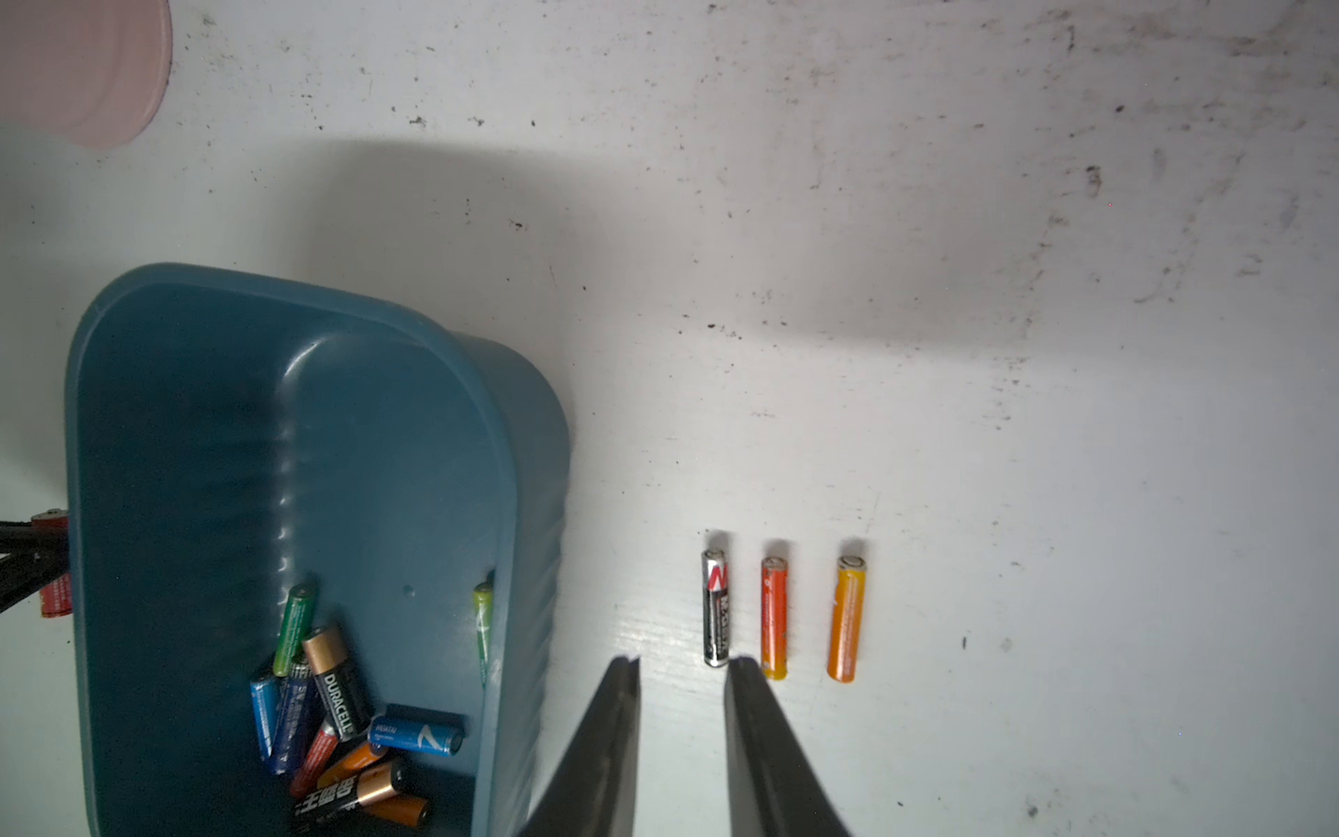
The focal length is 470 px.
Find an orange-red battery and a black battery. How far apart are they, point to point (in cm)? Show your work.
Orange-red battery: pixel (775, 617), depth ~ 17.7 cm
Black battery: pixel (715, 607), depth ~ 18.0 cm
Offset in the image plane ~ 2.2 cm
Depth offset = 18.0 - 17.7 = 0.3 cm
Distance = sqrt(offset in the image plane**2 + depth offset**2) = sqrt(2.2**2 + 0.3**2) = 2.2 cm
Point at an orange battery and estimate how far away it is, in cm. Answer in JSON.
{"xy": [847, 617], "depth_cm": 17.2}
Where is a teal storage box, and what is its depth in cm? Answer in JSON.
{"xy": [182, 435], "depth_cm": 18.4}
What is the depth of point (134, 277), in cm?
14.3
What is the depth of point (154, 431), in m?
0.18
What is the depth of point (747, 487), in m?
0.18
